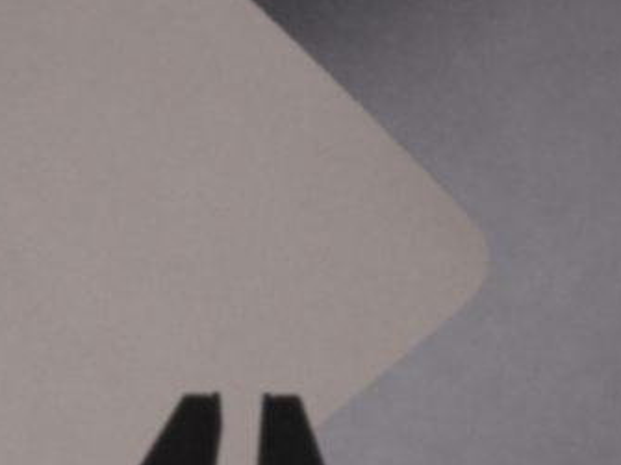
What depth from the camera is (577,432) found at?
1113 mm

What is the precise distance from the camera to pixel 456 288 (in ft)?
0.56

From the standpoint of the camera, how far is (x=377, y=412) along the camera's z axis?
1.09m

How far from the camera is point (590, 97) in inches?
35.90

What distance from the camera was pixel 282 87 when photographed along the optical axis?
152 millimetres

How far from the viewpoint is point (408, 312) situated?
17.2 centimetres

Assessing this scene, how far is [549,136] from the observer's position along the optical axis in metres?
0.93
